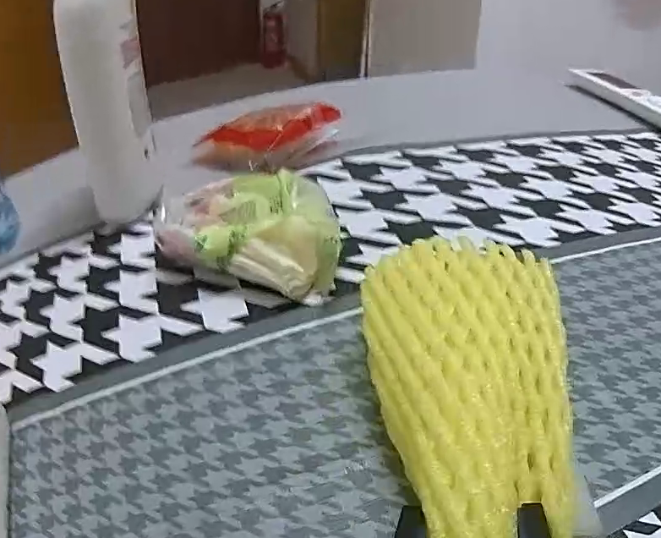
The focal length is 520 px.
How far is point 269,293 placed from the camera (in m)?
0.212

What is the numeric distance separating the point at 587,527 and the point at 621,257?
0.145 metres

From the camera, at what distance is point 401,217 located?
25.0cm

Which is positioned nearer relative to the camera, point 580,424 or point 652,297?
point 580,424

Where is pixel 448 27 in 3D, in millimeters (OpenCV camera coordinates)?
(283, -698, 1346)

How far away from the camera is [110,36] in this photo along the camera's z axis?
0.221 meters

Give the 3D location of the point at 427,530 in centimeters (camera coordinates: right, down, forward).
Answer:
(1.9, 5.6, 10.1)

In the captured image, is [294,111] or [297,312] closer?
[297,312]

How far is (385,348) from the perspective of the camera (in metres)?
0.141

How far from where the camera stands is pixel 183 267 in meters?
0.234

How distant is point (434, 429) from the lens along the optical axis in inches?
4.58

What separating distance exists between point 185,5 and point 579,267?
12.296 ft

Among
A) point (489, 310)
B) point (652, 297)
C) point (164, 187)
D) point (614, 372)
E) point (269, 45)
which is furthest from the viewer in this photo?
point (269, 45)

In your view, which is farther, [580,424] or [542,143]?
[542,143]

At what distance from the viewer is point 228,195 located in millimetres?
218

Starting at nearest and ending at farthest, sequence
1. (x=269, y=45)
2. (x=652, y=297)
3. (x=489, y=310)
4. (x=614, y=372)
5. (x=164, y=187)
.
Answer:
(x=489, y=310), (x=614, y=372), (x=652, y=297), (x=164, y=187), (x=269, y=45)

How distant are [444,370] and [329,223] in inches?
3.78

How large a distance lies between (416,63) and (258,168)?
1.457m

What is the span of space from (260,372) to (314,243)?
5.4 centimetres

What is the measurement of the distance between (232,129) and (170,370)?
7.03 inches

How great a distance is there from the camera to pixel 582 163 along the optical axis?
0.297 m

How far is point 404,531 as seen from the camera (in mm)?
100

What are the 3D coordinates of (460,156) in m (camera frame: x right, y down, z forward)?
(0.075, -0.070, 0.305)
